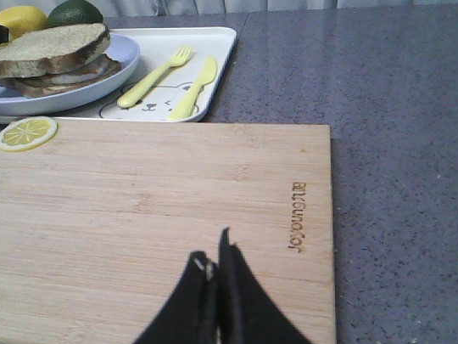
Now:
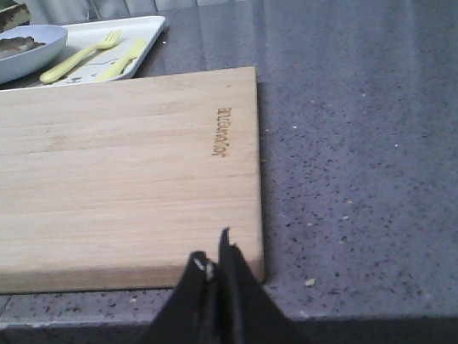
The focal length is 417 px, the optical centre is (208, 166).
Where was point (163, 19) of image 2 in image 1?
[234, 33]
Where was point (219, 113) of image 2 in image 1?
[294, 189]
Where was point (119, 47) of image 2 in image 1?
[190, 64]
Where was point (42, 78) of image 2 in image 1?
[120, 103]
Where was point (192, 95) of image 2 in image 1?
[267, 158]
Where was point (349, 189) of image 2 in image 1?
[419, 305]
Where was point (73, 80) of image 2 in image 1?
[148, 107]
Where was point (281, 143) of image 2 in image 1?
[352, 228]
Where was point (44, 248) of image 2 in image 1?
hidden
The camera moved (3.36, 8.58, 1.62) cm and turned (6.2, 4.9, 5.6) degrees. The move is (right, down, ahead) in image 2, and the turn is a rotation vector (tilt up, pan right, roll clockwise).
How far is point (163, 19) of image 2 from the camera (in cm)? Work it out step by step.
Match in image 1: (234, 33)
Lens distortion: small
With the camera's turn undone = (234, 33) rotated by (-6.2, -4.9, -5.6) degrees = (188, 81)
Shift in y = 81 - 19 = 62 px
Pixels from centre = 81 - 166 = -85 px
Depth = (focal length * move down - pixels from centre * move ahead) / shift = (417 * 8.58 - (-85) * 1.62) / 62 = (3577.86 - (-137.7)) / 62 = 3715.56 / 62 = 59.9 cm
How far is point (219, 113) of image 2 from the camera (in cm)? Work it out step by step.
Match in image 1: (294, 189)
Lens distortion: small
With the camera's turn undone = (294, 189) rotated by (-6.2, -4.9, -5.6) degrees = (262, 227)
Shift in y = 227 - 113 = 114 px
Pixels from centre = 227 - 166 = 61 px
Depth = (focal length * move down - pixels from centre * move ahead) / shift = (417 * 8.58 - 61 * 1.62) / 114 = (3577.86 - 98.82) / 114 = 3479.04 / 114 = 30.5 cm
